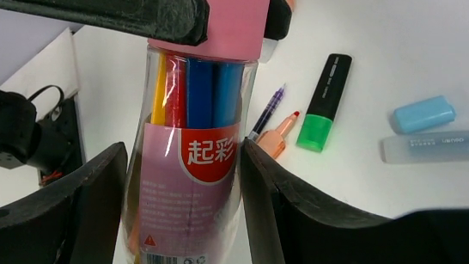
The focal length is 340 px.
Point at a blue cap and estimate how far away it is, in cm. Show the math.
Location: (433, 112)
Opposite edges: (420, 102), (428, 127)
Size in the image = sqrt((428 - 420)**2 + (127 - 102)**2) = 26 px
Physical size ~ 2.2 cm
Distance = focal length * physical size / size in the image = 340 * 2.2 / 26 = 28.8 cm
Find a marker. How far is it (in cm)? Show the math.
Location: (326, 97)
Opposite edges: (309, 149), (340, 54)
Size in the image = sqrt((340 - 309)**2 + (149 - 54)**2) = 100 px
Physical size ~ 10.2 cm
Distance = focal length * physical size / size in the image = 340 * 10.2 / 100 = 34.7 cm
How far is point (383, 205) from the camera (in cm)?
27.8
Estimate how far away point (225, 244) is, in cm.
13.2
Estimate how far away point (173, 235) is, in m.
0.120
